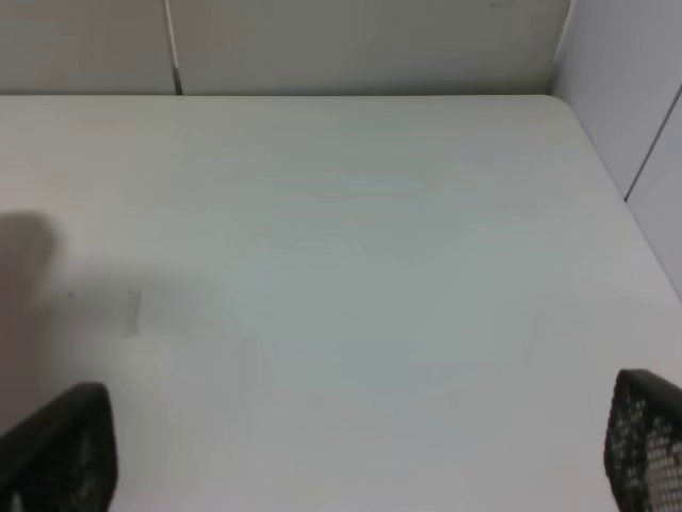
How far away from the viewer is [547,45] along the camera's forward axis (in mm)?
723

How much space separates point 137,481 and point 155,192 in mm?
266

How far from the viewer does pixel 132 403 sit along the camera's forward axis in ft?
1.361

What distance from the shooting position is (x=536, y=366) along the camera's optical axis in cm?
45.5

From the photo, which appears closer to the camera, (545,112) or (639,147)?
(639,147)

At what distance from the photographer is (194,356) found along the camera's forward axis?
44.4cm

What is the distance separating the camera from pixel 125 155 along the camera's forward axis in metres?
0.603

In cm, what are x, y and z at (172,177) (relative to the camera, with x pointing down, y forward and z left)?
(-7.2, 58.2, 15.3)

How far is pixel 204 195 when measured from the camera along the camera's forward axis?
22.26 inches

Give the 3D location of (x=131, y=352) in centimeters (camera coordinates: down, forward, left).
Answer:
(6.4, 44.3, 14.4)

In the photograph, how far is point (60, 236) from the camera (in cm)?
51.8

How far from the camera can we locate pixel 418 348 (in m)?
0.459

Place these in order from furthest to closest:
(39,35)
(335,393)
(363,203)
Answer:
(39,35)
(363,203)
(335,393)

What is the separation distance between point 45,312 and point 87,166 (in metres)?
0.180

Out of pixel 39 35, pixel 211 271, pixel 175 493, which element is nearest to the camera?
pixel 175 493

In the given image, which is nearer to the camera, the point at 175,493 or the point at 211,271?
the point at 175,493

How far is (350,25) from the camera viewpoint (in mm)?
683

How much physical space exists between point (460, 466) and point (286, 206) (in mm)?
266

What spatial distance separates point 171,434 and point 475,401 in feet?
0.644

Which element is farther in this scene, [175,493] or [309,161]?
[309,161]

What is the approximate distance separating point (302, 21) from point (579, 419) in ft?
1.548

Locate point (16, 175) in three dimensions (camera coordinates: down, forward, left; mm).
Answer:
(-72, 573, 286)

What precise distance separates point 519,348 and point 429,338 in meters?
0.064
